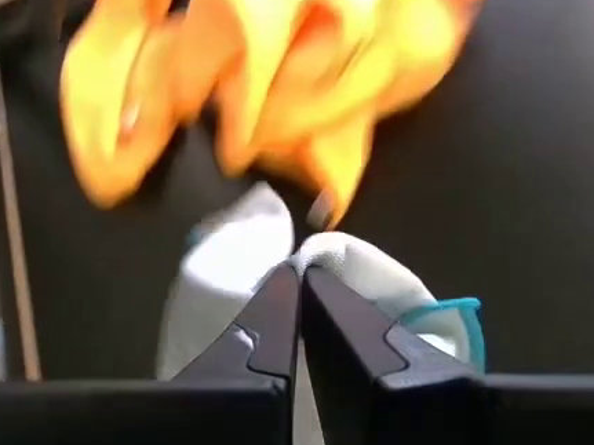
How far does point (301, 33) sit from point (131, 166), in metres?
Looks like 0.18 m.

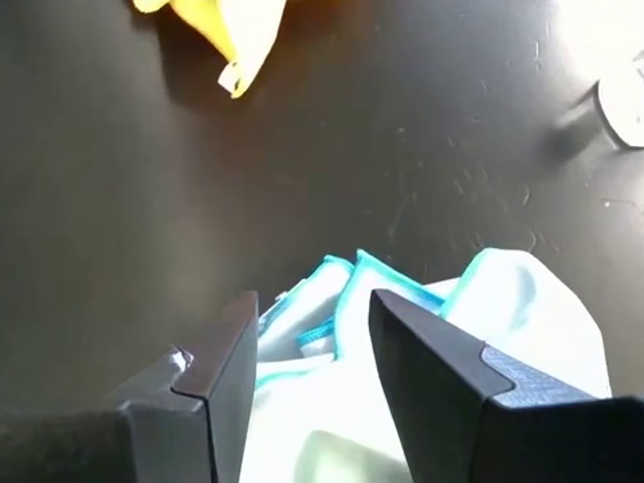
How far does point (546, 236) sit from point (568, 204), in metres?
Looks like 0.04 m.

